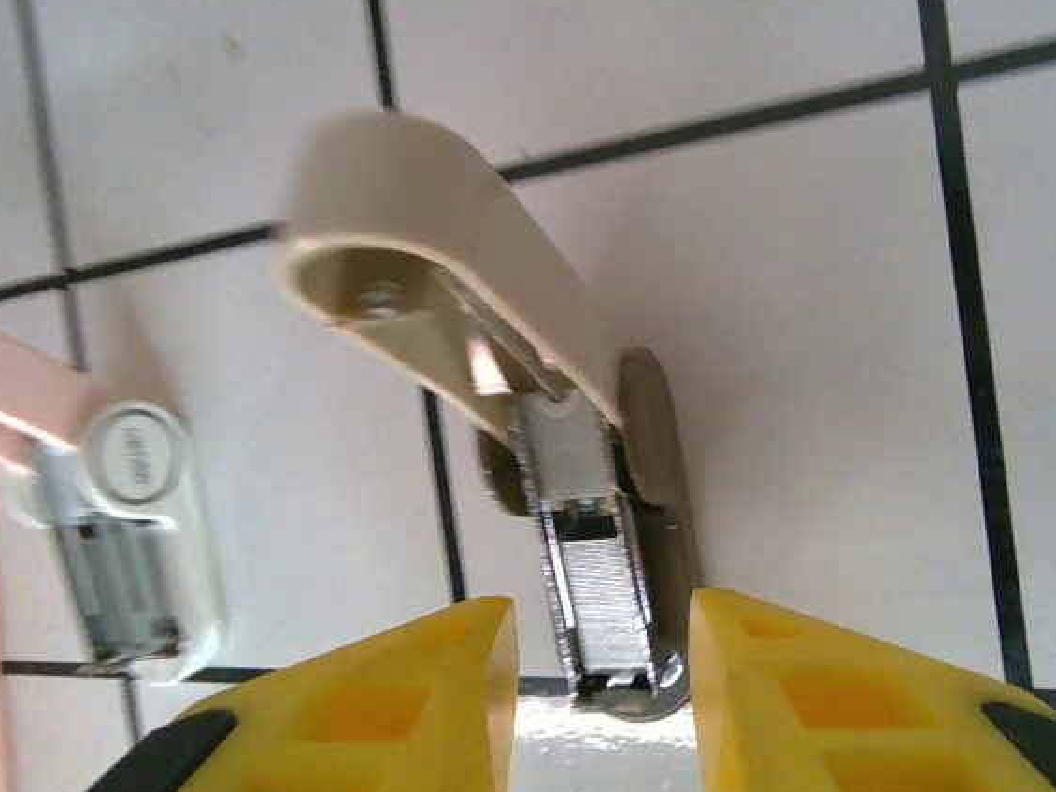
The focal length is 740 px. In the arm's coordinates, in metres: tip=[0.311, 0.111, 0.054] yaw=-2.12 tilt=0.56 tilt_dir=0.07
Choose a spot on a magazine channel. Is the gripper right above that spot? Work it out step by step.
Magazine channel: at (595, 585)
Going straight down, the gripper lands at: (663, 563)
Offset right in the image ≈ -0.010 m
Offset up in the image ≈ -0.004 m
Image right, in the arm's axes = (cos(yaw), sin(yaw)) = (cos(-2.12), sin(-2.12)) = (-0.522, -0.853)
Image up, in the arm's axes = (-sin(yaw), cos(yaw)) = (0.853, -0.522)
Move = offset right × image right + offset up × image up = -0.010 × (-0.522, -0.853) + (-0.004) × (0.853, -0.522) = (0.002, 0.011) m
Goal = tip + move = (0.311, 0.111) + (0.002, 0.011) = (0.313, 0.122) m
Length of the move = √(0.002² + 0.011²) = 0.011 m
Lined up (within 0.02 m)? 0.011 < 0.02, so yes
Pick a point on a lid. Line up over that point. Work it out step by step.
Lid: at (389, 204)
Going straight down, the gripper lands at: (663, 563)
Offset right in the image ≈ -0.011 m
Offset up in the image ≈ 0.050 m
Image right, in the arm's axes = (cos(yaw), sin(yaw)) = (cos(-2.12), sin(-2.12)) = (-0.522, -0.853)
Image up, in the arm's axes = (-sin(yaw), cos(yaw)) = (0.853, -0.522)
Move = offset right × image right + offset up × image up = -0.011 × (-0.522, -0.853) + 0.050 × (0.853, -0.522) = (0.048, -0.017) m
Goal = tip + move = (0.311, 0.111) + (0.048, -0.017) = (0.359, 0.094) m
Length of the move = √(0.048² + (-0.017)²) = 0.051 m
Lined up already (within 0.02 m)? 0.051 ≥ 0.02, so no
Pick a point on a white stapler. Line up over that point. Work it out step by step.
White stapler: at (128, 540)
Going straight down, the gripper lands at: (663, 563)
Offset right in the image ≈ -0.119 m
Offset up in the image ≈ -0.005 m, ignoring height (the point only appears above the landing spot because of the viewpoint)
Image right, in the arm's axes = (cos(yaw), sin(yaw)) = (cos(-2.12), sin(-2.12)) = (-0.522, -0.853)
Image up, in the arm's axes = (-sin(yaw), cos(yaw)) = (0.853, -0.522)
Move = offset right × image right + offset up × image up = -0.119 × (-0.522, -0.853) + (-0.005) × (0.853, -0.522) = (0.058, 0.104) m
Goal = tip + move = (0.311, 0.111) + (0.058, 0.104) = (0.369, 0.215) m
Length of the move = √(0.058² + 0.104²) = 0.119 m
Lined up already (within 0.02 m)? 0.119 ≥ 0.02, so no
